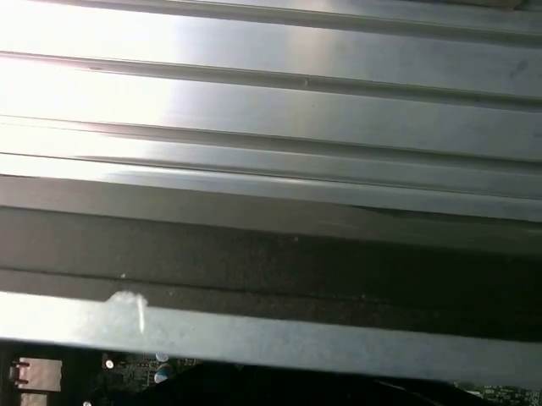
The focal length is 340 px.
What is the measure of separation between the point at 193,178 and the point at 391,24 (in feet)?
0.54

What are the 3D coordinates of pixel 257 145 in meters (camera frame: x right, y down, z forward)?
(-0.009, -0.041, 0.227)

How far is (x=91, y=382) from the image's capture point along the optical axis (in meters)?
0.20

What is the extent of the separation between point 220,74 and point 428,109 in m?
0.14

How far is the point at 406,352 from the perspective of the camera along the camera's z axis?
64mm

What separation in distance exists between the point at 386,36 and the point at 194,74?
126 millimetres

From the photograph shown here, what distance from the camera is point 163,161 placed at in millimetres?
226

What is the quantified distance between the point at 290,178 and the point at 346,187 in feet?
0.13

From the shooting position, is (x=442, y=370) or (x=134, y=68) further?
(x=134, y=68)

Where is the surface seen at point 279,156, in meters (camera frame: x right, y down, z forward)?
(0.006, -0.035, 0.228)

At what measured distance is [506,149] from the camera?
0.22 m

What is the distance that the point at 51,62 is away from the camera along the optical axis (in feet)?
0.69

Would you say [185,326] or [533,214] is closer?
[185,326]

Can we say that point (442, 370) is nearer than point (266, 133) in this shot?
Yes

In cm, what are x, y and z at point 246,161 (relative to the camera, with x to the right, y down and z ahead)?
(-1.6, -3.1, 22.8)

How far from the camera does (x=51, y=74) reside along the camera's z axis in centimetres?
21.1

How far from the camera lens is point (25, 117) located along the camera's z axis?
8.56 inches

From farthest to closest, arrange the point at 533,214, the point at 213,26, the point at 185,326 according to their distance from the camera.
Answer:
the point at 533,214 > the point at 213,26 > the point at 185,326

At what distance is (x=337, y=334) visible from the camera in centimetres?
6.4

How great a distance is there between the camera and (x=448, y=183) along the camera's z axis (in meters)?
0.23

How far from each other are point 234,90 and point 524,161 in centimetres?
20.4

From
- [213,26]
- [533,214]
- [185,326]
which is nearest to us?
[185,326]

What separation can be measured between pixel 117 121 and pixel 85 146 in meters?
0.03
